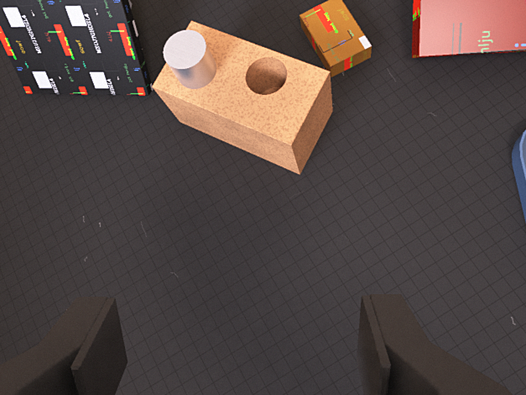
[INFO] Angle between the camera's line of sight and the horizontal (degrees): 71°
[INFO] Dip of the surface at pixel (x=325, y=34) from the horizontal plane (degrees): 0°
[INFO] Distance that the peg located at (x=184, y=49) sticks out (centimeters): 2.8 cm
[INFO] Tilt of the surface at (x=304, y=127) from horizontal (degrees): 89°
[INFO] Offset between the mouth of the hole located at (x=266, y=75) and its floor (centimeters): 4.6 cm
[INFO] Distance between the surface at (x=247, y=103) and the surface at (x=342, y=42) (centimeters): 11.3 cm
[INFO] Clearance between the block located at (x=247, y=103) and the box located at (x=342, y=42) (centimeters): 2.8 cm
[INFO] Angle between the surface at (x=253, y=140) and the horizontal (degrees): 90°
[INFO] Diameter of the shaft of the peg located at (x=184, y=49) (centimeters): 3.2 cm
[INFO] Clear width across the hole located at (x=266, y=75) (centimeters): 3.2 cm
